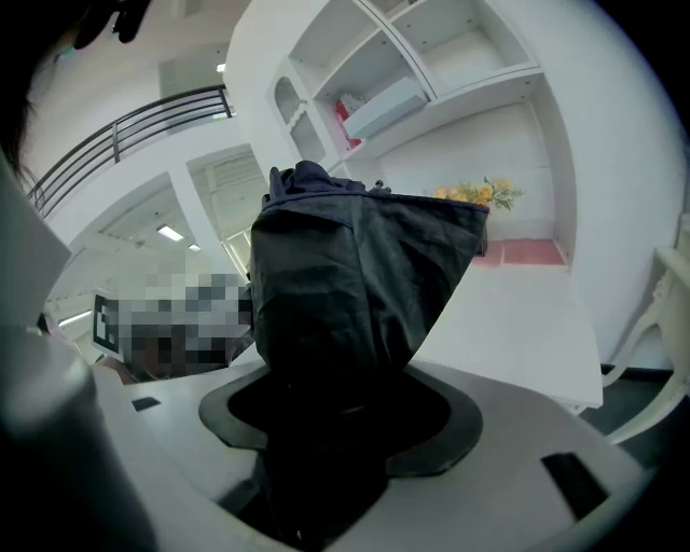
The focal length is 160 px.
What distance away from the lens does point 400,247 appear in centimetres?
8.4

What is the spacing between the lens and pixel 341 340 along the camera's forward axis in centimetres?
7.8

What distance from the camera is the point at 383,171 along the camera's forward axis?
717 mm

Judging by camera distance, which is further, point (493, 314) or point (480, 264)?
point (480, 264)

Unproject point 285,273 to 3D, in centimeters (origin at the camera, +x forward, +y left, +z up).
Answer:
(7.9, 3.0, 0.2)

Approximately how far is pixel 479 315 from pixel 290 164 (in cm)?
156.5

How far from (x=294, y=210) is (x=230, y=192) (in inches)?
135.91

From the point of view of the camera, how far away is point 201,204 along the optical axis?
1249 millimetres

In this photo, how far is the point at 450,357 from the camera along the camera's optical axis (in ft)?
0.888

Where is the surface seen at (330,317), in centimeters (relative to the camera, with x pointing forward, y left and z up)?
(7.8, 0.7, -2.0)

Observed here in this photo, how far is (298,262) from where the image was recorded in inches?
3.11

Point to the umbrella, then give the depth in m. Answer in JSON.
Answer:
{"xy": [355, 290], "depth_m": 0.079}

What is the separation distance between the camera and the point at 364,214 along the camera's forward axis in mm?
81

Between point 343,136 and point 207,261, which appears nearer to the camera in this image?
point 343,136

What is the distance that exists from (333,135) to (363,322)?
0.769 metres

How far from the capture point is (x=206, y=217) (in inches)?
51.40

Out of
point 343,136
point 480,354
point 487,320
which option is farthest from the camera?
point 343,136

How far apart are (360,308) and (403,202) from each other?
6.0cm
